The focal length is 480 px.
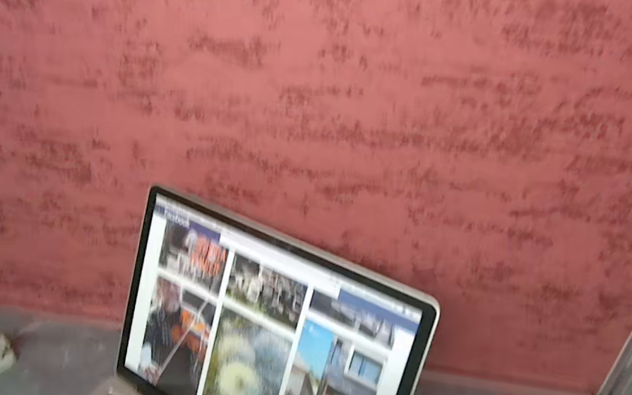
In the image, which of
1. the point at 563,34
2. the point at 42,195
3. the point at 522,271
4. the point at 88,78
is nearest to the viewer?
the point at 563,34

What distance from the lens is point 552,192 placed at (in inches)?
17.92

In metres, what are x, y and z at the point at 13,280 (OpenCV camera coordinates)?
(-0.385, 0.101, 0.605)

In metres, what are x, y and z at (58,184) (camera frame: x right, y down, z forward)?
(-0.281, -0.011, 0.529)

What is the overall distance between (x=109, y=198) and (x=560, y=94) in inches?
18.07

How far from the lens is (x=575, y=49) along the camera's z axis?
398mm

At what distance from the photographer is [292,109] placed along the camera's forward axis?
0.453 meters

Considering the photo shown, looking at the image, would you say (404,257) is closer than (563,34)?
No

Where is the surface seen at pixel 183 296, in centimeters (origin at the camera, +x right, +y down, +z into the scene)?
(-13.0, 9.2, 46.2)

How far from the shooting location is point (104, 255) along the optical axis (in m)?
0.565

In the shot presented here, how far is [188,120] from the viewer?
0.472m

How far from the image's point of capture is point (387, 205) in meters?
0.486

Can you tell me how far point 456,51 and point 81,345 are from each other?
0.502 metres

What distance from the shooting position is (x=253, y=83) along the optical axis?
447mm

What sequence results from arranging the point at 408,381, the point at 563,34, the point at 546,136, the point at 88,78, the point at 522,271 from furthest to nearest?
the point at 522,271, the point at 88,78, the point at 546,136, the point at 563,34, the point at 408,381

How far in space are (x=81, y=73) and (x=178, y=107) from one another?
0.094m

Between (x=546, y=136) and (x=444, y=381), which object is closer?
(x=546, y=136)

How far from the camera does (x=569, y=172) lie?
0.444 metres

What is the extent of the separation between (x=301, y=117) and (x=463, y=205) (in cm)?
18.0

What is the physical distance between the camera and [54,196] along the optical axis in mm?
537

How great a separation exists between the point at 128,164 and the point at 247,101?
149 mm

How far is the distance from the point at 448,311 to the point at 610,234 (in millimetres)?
179

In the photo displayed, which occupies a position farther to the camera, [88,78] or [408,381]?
[88,78]
